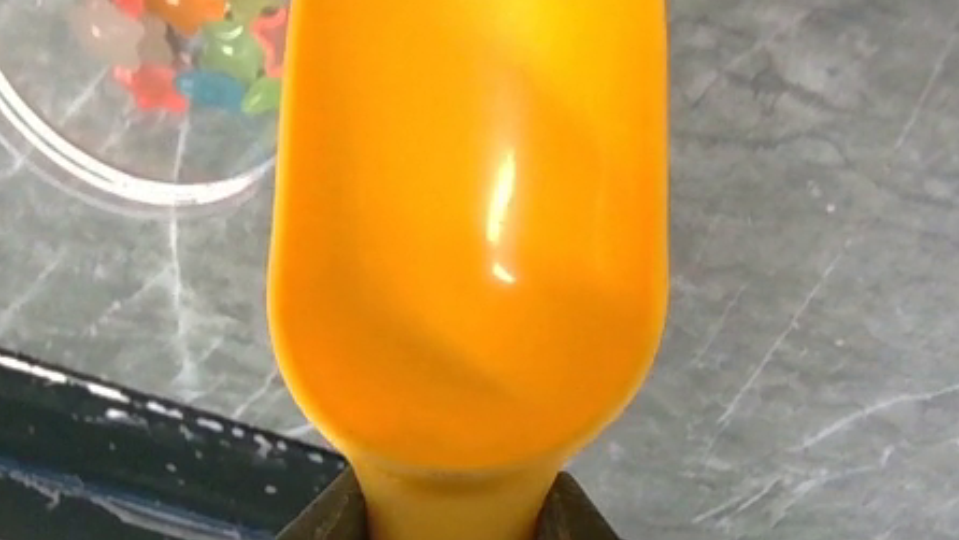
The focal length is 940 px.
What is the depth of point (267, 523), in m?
0.41
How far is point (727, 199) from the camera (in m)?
0.29
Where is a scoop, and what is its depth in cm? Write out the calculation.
Pixel: (465, 278)
Edge pixels: (282, 370), (646, 370)
Apparent size = 646 − 282 = 364 px
Actual size ≈ 5.1 cm
Distance from the camera = focal length × actual size / apparent size = 940 × 5.1 / 364 = 13.2 cm
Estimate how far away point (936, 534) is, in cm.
39.1
